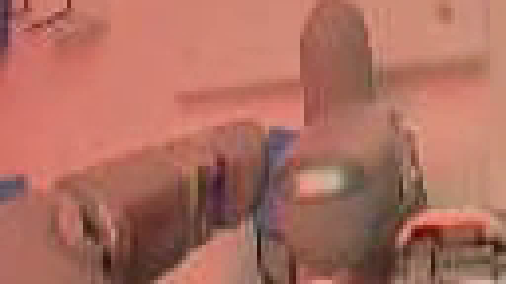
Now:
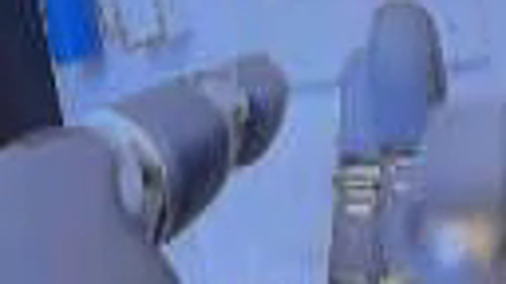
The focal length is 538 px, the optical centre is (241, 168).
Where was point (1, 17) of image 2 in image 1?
out of view
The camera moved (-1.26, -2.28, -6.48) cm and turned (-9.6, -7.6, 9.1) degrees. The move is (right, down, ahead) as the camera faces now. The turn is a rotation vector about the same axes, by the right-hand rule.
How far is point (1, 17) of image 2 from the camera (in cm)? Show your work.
Match in image 1: out of view, so can't triangulate
Depth ≈ 47.1 cm
